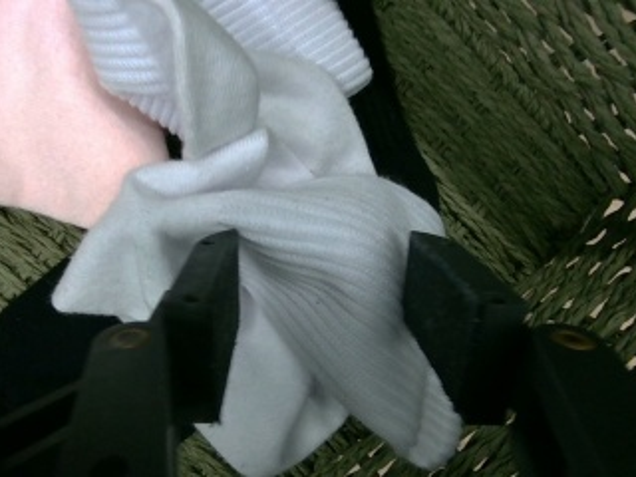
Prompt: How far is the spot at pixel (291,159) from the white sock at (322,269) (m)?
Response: 0.031

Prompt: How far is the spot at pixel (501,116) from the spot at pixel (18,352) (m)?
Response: 0.197

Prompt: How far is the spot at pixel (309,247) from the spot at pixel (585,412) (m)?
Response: 0.055

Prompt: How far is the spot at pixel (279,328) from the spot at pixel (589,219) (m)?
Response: 0.130

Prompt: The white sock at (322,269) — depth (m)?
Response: 0.095

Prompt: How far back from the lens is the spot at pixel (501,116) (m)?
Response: 0.165

